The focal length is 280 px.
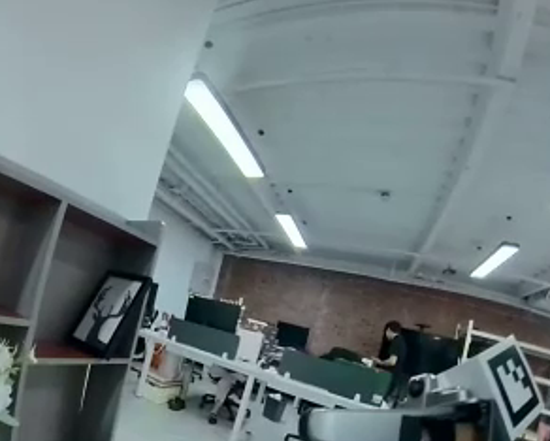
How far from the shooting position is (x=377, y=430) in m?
0.150

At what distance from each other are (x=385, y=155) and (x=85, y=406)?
9.874 ft

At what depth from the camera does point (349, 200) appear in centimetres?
384.9

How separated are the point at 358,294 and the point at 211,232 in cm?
290.5

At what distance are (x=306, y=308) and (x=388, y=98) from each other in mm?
4009

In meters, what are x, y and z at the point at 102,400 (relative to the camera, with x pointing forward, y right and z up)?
(0.483, -0.388, -0.410)

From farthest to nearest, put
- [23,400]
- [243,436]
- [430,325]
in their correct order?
[430,325] → [243,436] → [23,400]

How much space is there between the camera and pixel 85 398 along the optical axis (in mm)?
496

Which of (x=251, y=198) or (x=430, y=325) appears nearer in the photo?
(x=251, y=198)

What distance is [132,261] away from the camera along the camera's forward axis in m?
0.610

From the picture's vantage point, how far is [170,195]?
169.42 inches

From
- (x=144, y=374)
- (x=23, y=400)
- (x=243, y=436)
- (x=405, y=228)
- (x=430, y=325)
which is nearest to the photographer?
(x=23, y=400)

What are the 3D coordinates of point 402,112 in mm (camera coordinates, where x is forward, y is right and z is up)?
(2316, 997, 858)

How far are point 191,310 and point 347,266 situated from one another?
331.2cm

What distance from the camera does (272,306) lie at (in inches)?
216.37

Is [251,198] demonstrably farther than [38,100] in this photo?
Yes

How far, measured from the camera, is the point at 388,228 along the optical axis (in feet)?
14.178

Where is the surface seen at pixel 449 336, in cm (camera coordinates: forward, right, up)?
(465.1, 315.2, -178.6)

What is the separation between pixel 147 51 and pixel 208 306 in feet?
8.449

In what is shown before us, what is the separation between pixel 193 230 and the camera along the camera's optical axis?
5299 mm

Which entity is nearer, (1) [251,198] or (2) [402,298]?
(1) [251,198]

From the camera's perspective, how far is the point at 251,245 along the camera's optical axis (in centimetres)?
565.2

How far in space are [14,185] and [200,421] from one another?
295.3 cm
